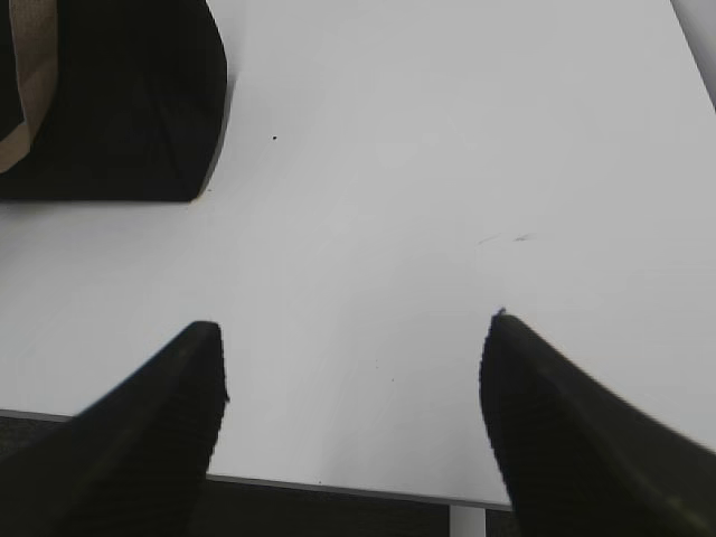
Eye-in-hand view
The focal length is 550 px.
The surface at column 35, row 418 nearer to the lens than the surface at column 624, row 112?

Yes.

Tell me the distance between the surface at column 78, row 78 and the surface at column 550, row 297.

Estimated: 13.4 inches.

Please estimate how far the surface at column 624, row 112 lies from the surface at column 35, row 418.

Around 19.4 inches, point to point.

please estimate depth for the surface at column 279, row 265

The depth is 15.4 inches.

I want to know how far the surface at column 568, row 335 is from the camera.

14.0 inches from the camera.

